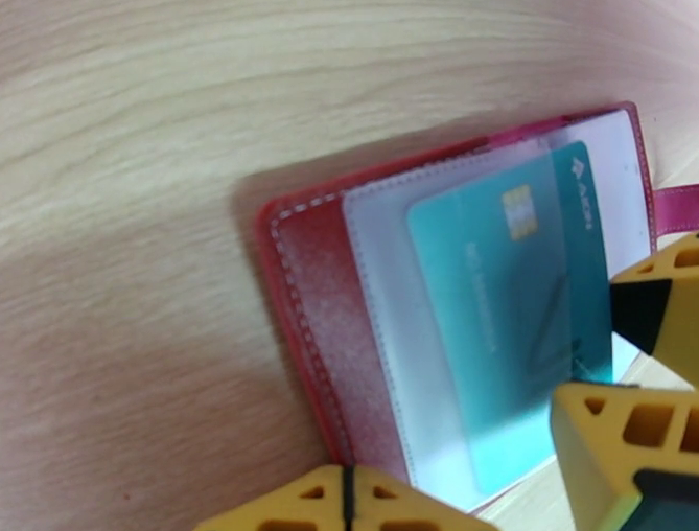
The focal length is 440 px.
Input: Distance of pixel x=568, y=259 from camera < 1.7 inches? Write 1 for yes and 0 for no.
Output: 0
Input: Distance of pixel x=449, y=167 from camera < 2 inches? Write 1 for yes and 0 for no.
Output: 0
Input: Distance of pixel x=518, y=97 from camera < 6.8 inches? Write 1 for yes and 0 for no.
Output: 1
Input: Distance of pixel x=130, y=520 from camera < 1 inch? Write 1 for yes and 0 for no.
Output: 0
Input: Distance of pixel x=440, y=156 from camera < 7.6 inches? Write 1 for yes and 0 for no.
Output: 1
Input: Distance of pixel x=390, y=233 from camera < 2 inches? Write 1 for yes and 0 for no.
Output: 0
